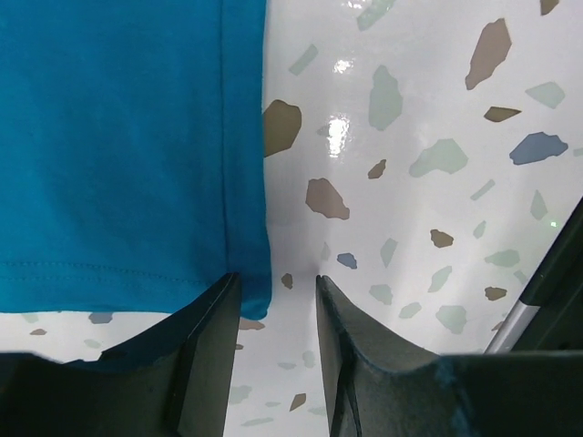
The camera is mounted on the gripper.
**how much further back is the spot at (x=264, y=382) compared to the spot at (x=215, y=340)
(Unit: centimeters) Roughly is fine.**
10

**The spot at (x=39, y=291) — depth in centimeters? Roughly is fine.**
15

**Depth ordering question: the spot at (x=172, y=187) in front of the spot at (x=246, y=59) relative to the camera?**
No

